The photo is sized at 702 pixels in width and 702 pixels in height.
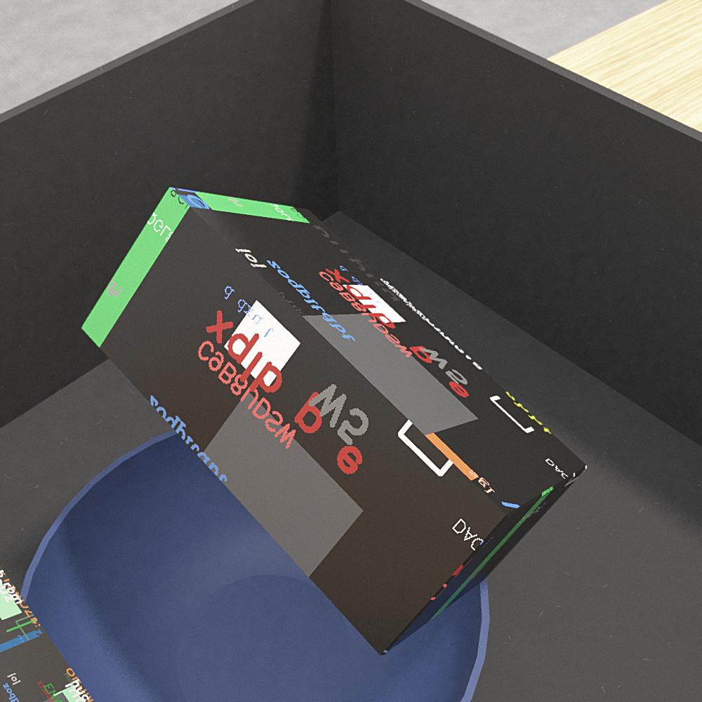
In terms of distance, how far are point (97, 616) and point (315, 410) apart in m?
0.18

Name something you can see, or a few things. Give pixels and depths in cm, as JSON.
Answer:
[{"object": "box", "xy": [328, 406], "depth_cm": 31.5}]

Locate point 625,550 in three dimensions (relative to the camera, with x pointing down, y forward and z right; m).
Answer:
(0.095, 0.467, 0.131)

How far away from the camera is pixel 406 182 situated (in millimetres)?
569

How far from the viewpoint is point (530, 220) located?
20.02 inches

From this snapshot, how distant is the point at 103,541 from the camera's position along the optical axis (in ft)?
1.44

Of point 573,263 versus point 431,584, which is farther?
point 573,263

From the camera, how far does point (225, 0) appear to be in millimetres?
2598

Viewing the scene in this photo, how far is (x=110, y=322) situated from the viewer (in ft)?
1.17

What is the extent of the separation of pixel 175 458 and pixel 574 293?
223 millimetres

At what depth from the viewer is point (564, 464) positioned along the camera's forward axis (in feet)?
1.18

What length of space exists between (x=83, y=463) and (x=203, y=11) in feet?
7.46

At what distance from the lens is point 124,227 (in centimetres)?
51.1

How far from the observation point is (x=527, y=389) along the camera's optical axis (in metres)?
0.53

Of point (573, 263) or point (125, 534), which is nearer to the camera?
point (125, 534)

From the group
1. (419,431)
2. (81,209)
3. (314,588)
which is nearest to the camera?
(419,431)

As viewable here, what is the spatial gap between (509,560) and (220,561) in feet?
0.45

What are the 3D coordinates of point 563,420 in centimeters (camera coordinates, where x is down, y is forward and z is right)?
(3.7, 51.9, 11.3)
